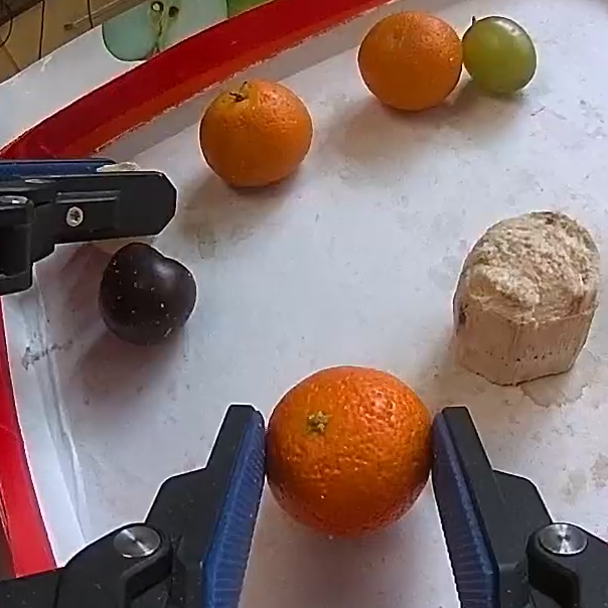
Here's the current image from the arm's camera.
[request] If the large beige chunk at [526, 299] were pushed straight away from the orange at [350, 450], which way would it move from the camera's view, left or right?
[reply] right
[request] If I exchange the positions of the large beige chunk at [526, 299] and the dark plum at [147, 292], which way does the dark plum at [147, 292] travel in this photo, left or right?
[reply] right
[request] From the camera's view, does putting your hand on the left side of the green fruit at [499, 55] and pushing move the green fruit at [499, 55] toward the orange at [350, 450]?
[reply] no
[request] Leaving out the nearer of the orange at [350, 450] and the green fruit at [499, 55] to the camera, is the green fruit at [499, 55] the one left?
[reply] yes
[request] Which side border of the image, right or left, has less space between it and the dark plum at [147, 292]?
[reply] left
[request] To bring the camera into contact with one of the green fruit at [499, 55] or the orange at [350, 450], which needs more travel?
[reply] the green fruit
